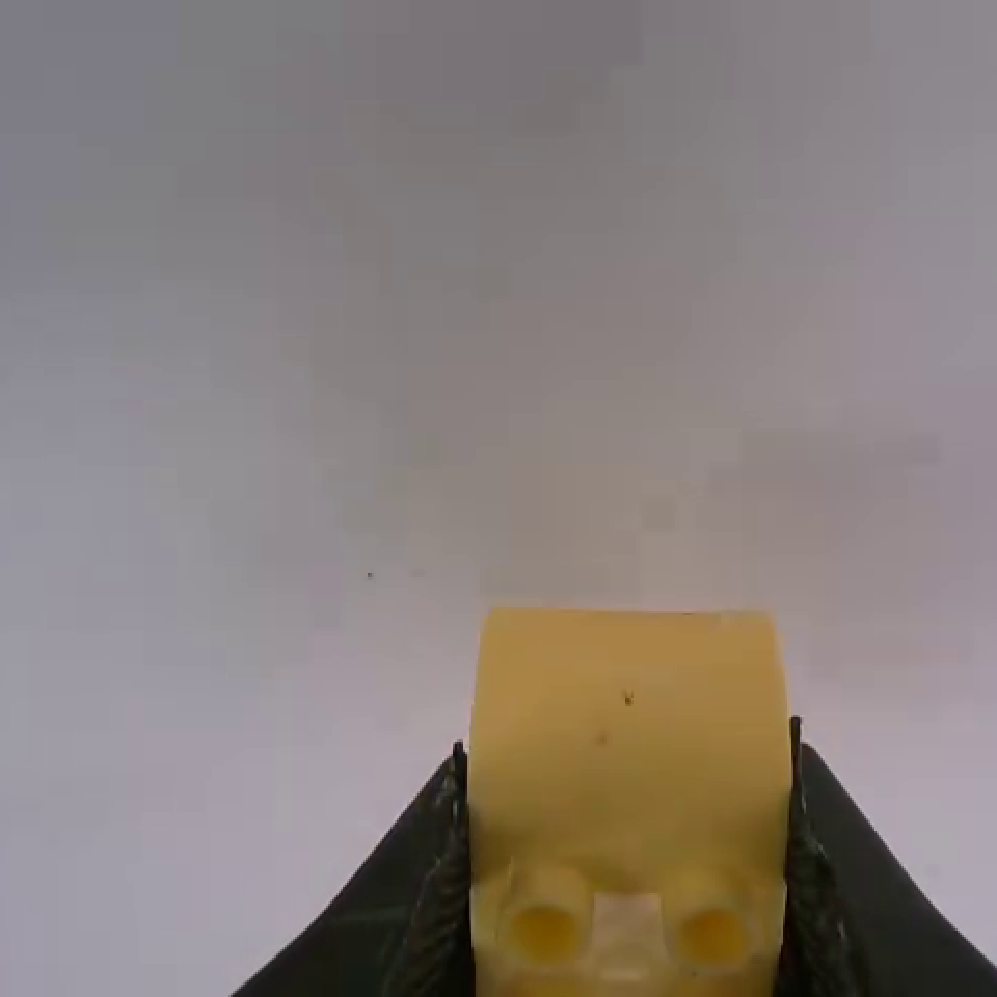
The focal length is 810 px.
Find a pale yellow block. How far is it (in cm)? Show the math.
Location: (628, 738)
Opposite edges: (470, 802), (788, 802)
Size in the image = 788 - 470 = 318 px
True size ≈ 3.0 cm
Depth = focal length * true size / size in the image = 810 * 3.0 / 318 = 7.6 cm
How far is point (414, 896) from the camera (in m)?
0.06
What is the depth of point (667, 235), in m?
0.11
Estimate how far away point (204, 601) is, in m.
0.13
